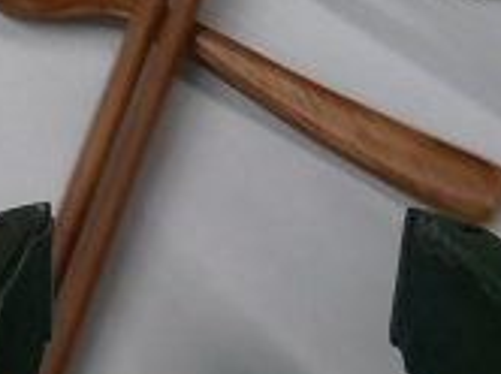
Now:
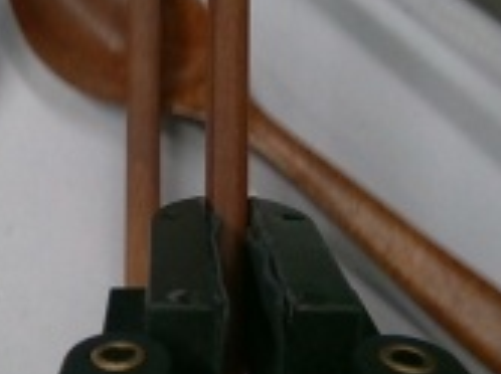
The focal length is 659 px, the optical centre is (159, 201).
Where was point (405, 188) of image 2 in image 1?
[277, 47]
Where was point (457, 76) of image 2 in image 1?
out of view
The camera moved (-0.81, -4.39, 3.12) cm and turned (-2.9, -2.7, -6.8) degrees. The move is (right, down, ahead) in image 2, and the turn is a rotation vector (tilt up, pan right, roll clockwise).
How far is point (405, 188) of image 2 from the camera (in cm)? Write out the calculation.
In image 1: (277, 47)
Lens distortion: small
Corrected for the turn = (277, 47) rotated by (2.9, 2.7, 6.8) degrees = (331, 27)
Parallax in y = 27 - 188 = -161 px
Pixels from centre = 27 - 201 = -174 px
Depth = (focal length * move down - pixels from centre * move ahead) / parallax = (659 * (-4.39) - (-174) * 3.12) / (-161) = (-2893.01 - (-542.88)) / (-161) = -2350.13 / (-161) = 14.6 cm
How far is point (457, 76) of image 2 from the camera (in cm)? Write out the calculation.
In image 1: out of view, so can't triangulate
Depth by eye ≈ 15.6 cm
